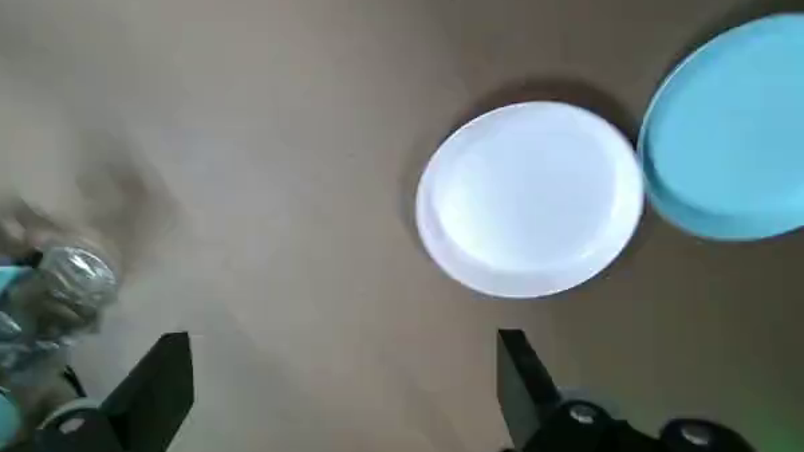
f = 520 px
Operator: Going 40 centimeters along the direction the fingers point: short of the light-blue lid seen at [721, 133] still? Return JSON.
Robot: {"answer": false}
Operator: Work out how far left or right the light-blue lid seen at [721, 133] is from the claw. In centimetres, please. Return JSON. Use signs: + is right.
Robot: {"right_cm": 28}
Operator: In the gripper's frame of reference, is the light-blue lid seen at [721, 133] up or down from the jaws' axis, and how much in centimetres? Return JSON. Count up as positive.
Robot: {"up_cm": 4}
